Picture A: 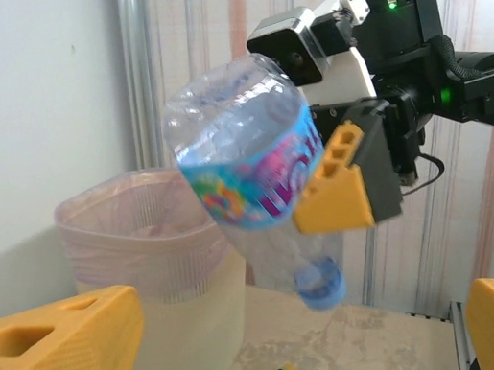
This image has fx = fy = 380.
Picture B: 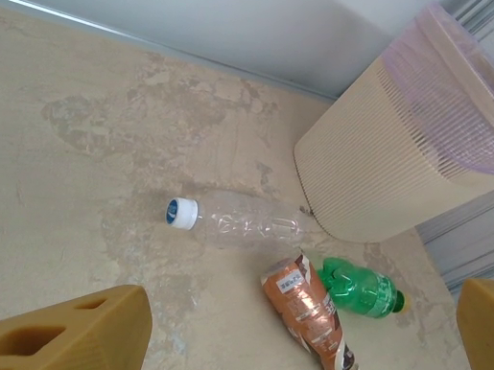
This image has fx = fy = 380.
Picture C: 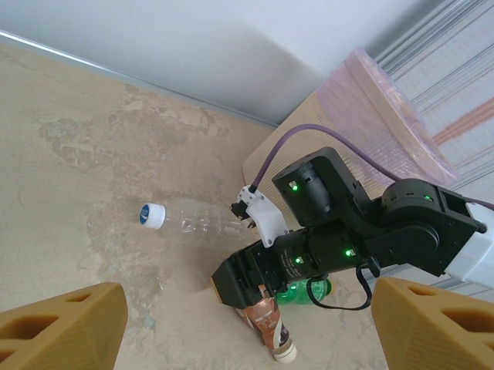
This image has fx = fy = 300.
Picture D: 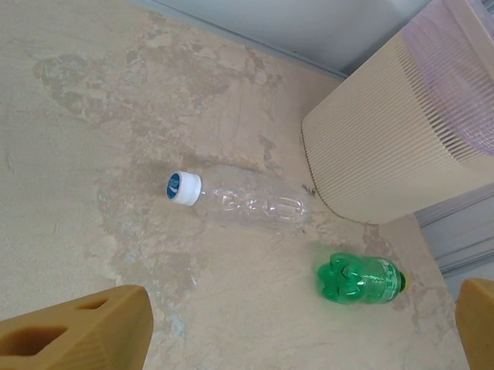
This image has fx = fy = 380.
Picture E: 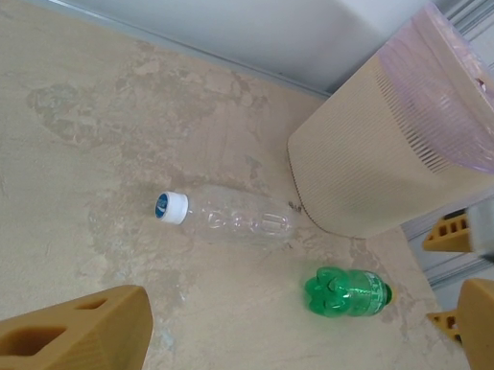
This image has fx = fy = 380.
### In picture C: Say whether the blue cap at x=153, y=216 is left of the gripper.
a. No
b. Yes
b

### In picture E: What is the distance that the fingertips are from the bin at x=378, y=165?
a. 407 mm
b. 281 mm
a

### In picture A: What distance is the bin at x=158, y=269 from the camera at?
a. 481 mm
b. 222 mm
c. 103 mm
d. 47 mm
a

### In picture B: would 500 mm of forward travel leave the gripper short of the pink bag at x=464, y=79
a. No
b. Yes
a

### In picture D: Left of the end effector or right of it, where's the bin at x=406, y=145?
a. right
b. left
a

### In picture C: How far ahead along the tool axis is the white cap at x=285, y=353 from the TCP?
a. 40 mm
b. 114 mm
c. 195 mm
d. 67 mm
c

